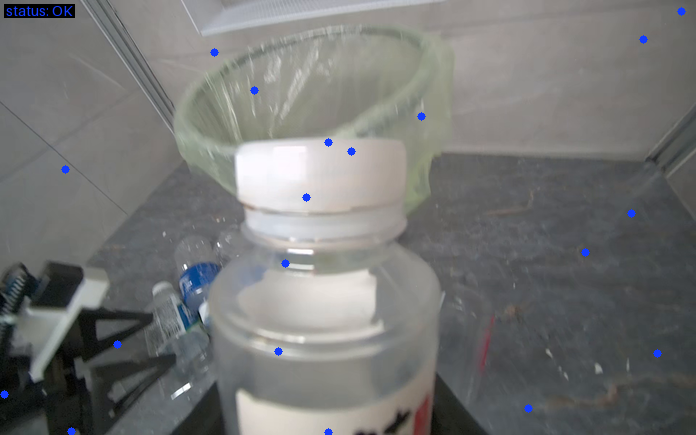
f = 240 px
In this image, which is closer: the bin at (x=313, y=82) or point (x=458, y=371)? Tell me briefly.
Point (x=458, y=371), by the look of it.

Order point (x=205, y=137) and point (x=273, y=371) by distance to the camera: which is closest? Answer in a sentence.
The closer one is point (x=273, y=371).

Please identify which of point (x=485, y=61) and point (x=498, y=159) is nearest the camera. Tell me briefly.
Going with point (x=485, y=61).

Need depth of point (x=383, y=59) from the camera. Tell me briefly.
Close to 12.4 inches.

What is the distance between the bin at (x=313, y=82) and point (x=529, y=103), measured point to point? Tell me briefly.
Around 17.0 inches, point to point.

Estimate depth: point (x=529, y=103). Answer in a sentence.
Point (x=529, y=103) sits about 18.9 inches away.

